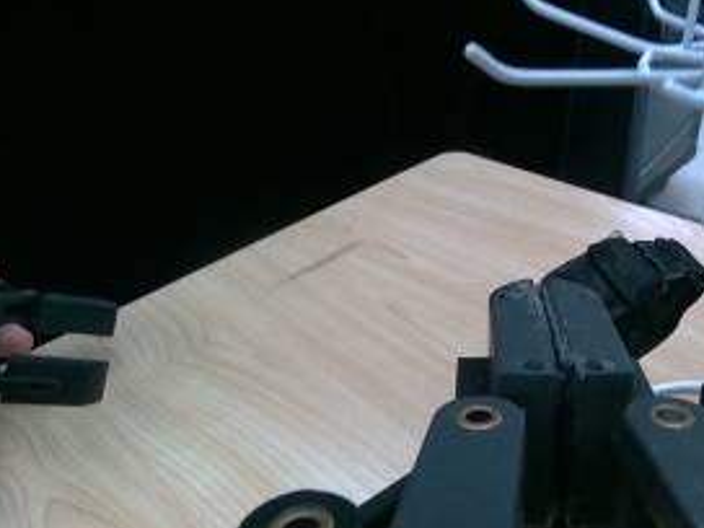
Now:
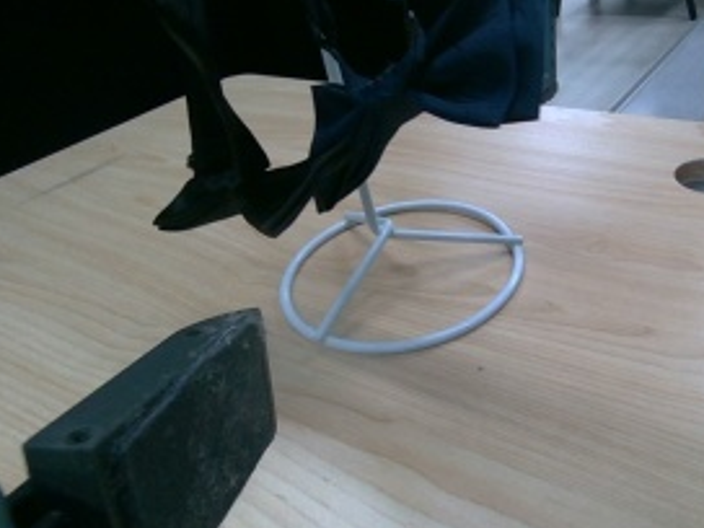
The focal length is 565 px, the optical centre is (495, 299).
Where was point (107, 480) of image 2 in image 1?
on the gripper
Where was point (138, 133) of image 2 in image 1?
[368, 212]
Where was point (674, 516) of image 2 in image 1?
out of view
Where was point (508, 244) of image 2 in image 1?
out of view
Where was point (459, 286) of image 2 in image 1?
out of view
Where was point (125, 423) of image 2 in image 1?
on the gripper
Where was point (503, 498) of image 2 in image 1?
out of view
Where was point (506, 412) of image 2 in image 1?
out of view
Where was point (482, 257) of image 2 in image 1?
out of view
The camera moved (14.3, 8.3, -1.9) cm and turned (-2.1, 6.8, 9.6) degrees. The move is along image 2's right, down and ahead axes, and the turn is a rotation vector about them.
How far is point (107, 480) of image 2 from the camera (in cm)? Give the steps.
Same point in image 1: it moves with the camera, so can't triangulate
Estimated depth ≈ 5.7 cm
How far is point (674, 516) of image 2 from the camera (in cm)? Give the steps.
Same point in image 1: out of view, so can't triangulate
Estimated depth ≈ 19.7 cm
